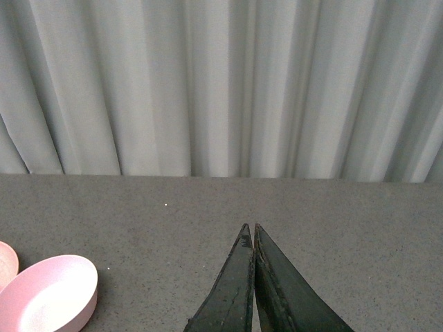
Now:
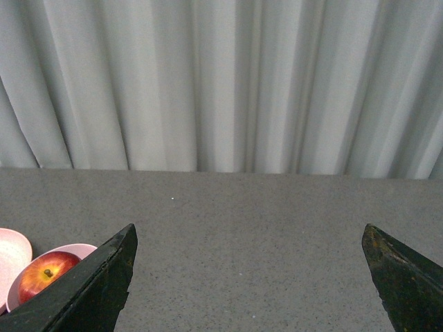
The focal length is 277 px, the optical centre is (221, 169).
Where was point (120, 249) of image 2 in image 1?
on the gripper
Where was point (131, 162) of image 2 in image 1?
[123, 167]
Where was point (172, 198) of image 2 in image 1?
[166, 205]
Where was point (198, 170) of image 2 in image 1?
[192, 175]
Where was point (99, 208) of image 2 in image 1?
[90, 215]
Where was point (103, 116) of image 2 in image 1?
[94, 120]
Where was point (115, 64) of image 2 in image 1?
[105, 67]
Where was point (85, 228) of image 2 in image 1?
[75, 237]
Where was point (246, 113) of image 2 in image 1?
[241, 116]
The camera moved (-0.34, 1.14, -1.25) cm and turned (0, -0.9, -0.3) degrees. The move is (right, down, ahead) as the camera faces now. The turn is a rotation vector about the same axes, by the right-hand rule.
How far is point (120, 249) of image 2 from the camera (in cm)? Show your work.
Same point in image 1: it moves with the camera, so can't triangulate
Estimated depth ~ 8.4 cm
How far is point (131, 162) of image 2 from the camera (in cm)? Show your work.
Same point in image 1: (123, 167)
Lens distortion: small
Without the rotation = (123, 167) rotated by (0, 0.9, 0.3) degrees = (128, 167)
Parallax in y = 167 - 162 = 5 px, too small to triangulate
Estimated depth ~ 71.2 cm
